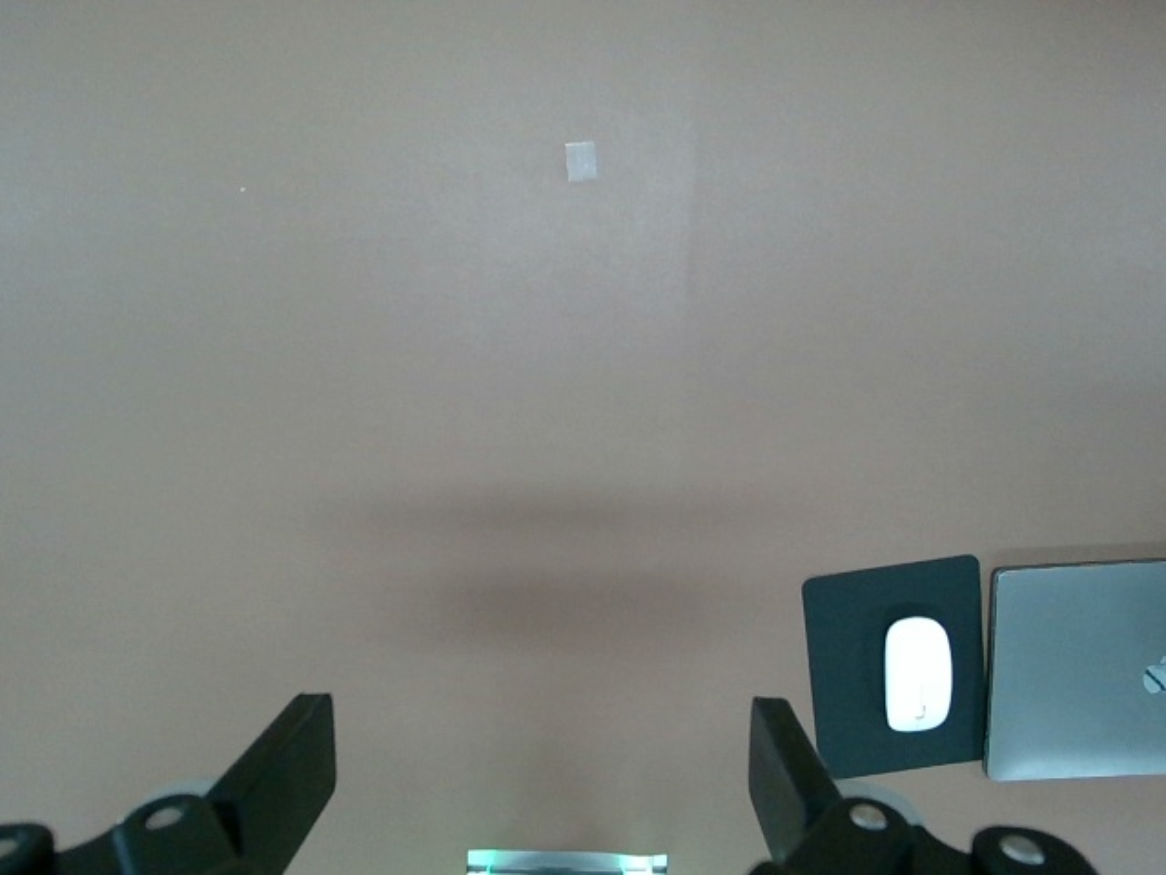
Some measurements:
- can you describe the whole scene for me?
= it's a mostly bare, plain beige-grey surface seen from above, with two black gripper fingers at the bottom. off to the right there's a white mouse on a dark pad next to a closed grey laptop. a small pale square sits near the top, and part of a shiny object shows at the bottom edge.
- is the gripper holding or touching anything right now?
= no, nothing
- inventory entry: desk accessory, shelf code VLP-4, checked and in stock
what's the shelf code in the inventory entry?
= the shelf code is VLP-4.
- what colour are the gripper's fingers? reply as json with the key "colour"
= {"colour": "black"}
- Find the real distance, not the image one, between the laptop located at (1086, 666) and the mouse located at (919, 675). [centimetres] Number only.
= 16.1
